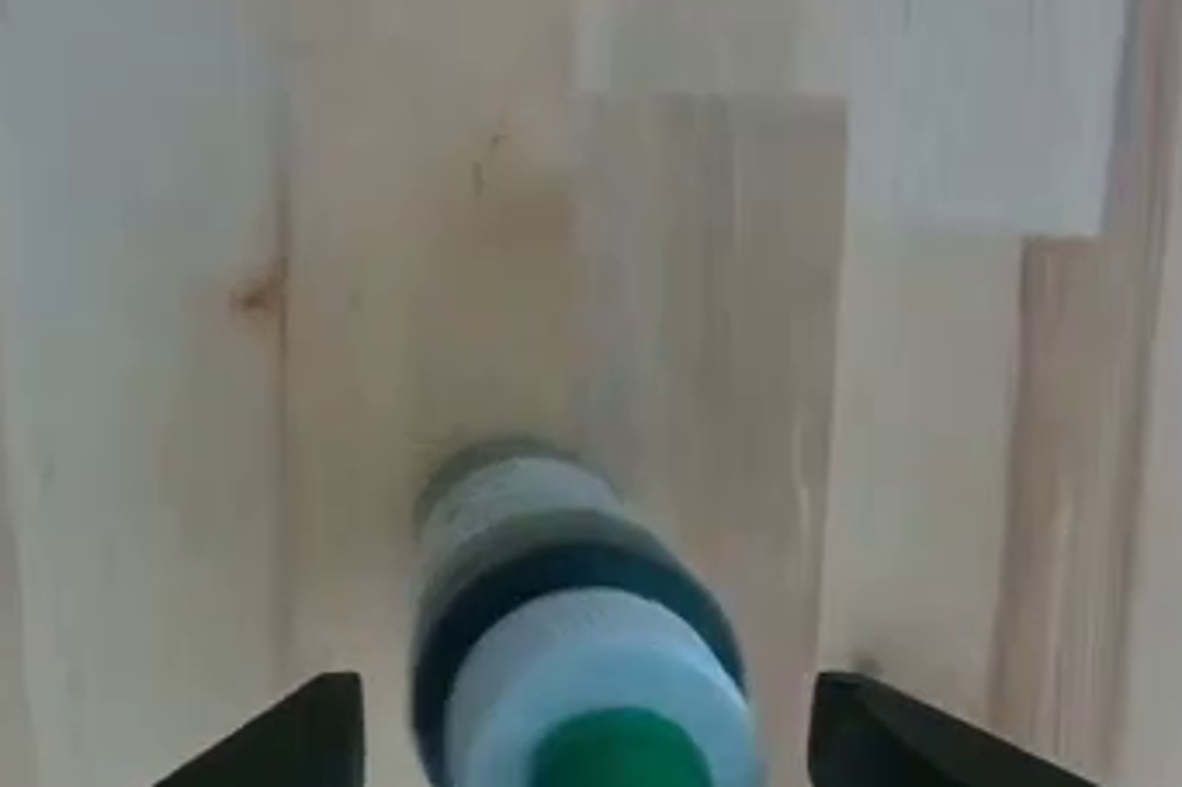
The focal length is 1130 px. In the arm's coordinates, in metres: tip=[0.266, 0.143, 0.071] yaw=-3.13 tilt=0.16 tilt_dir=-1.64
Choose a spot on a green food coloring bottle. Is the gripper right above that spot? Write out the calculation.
Green food coloring bottle: pixel (570, 719)
Going straight down, the gripper lands at: (616, 734)
Gap right in the image ≈ -0.006 m
Gap up in the image ≈ 0.007 m
Image right, in the arm's axes = (cos(yaw), sin(yaw)) = (cos(-3.13), sin(-3.13)) = (-1.000, -0.012)
Image up, in the arm's axes = (-sin(yaw), cos(yaw)) = (0.012, -1.000)
Move = gap right · image right + gap up · image up = -0.006 · (-1.000, -0.012) + 0.007 · (0.012, -1.000) = (0.006, -0.007) m
Target = tip + move = (0.266, 0.143) + (0.006, -0.007) = (0.272, 0.136) m
Length of the move = √(0.006² + (-0.007)²) = 0.009 m
Lined up (within 0.02 m)? 0.009 < 0.02, so yes
